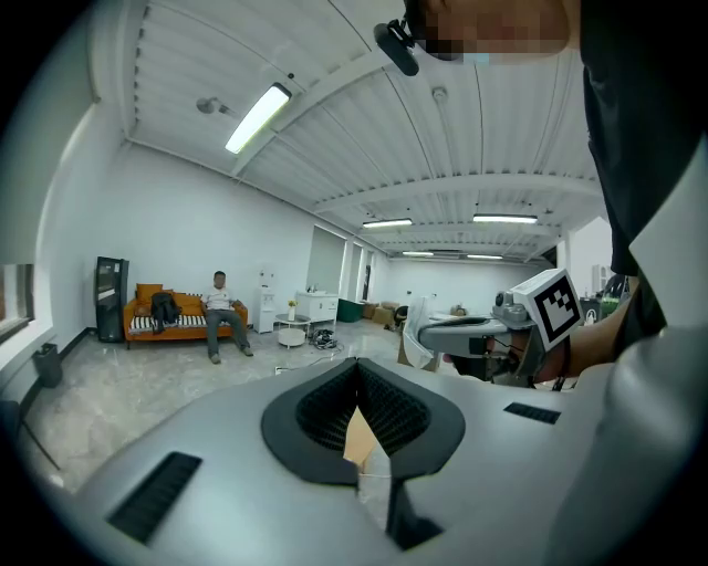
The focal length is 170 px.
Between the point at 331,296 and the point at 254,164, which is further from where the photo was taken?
the point at 331,296

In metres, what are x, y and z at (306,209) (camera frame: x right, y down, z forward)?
(-1.123, -1.664, 3.660)

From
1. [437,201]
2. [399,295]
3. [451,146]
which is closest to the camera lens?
[451,146]

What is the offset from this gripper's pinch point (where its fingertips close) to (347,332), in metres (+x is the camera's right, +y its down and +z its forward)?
(-0.178, 1.166, 3.733)

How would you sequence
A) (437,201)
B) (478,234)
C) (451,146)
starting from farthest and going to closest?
(478,234)
(437,201)
(451,146)

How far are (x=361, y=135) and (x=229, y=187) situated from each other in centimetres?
247.6

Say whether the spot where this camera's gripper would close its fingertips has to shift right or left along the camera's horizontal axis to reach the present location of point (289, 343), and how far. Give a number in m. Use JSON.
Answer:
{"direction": "left", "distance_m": 1.062}

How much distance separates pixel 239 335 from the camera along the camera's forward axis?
2.07 m

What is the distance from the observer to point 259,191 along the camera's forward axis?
289.3cm

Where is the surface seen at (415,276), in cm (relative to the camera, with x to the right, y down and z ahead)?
(223.3, -13.6, 600.6)

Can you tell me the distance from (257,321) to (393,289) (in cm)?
479.5

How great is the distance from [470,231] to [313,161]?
3777mm

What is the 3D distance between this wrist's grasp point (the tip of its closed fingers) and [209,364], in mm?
2424

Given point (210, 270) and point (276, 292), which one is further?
point (276, 292)

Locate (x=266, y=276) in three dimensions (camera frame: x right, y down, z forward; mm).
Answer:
(-1702, -70, 2984)

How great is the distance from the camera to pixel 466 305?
5074mm

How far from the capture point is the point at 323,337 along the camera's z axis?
2817 millimetres

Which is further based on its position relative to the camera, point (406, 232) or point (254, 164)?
point (406, 232)

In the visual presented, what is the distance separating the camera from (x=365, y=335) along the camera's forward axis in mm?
3760

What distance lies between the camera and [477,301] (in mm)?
4899

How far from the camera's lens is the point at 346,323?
4650 millimetres

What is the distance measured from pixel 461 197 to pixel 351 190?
2.11 meters

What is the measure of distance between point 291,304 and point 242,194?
233.6 centimetres

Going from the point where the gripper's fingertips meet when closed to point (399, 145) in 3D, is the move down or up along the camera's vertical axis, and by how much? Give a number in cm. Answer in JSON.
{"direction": "up", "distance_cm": 178.4}

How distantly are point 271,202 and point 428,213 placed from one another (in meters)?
3.48

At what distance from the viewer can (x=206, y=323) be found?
6.035 ft

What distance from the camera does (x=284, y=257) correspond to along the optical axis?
355.5 cm
